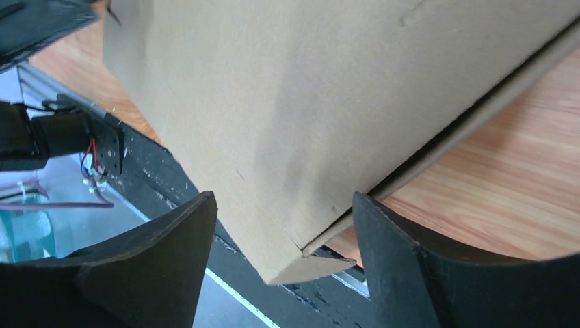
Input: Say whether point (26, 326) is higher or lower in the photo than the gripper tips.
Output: Lower
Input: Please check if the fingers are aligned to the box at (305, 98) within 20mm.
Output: No
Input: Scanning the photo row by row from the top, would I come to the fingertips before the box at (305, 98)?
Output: No
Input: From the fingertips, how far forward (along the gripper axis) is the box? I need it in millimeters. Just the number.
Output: 47
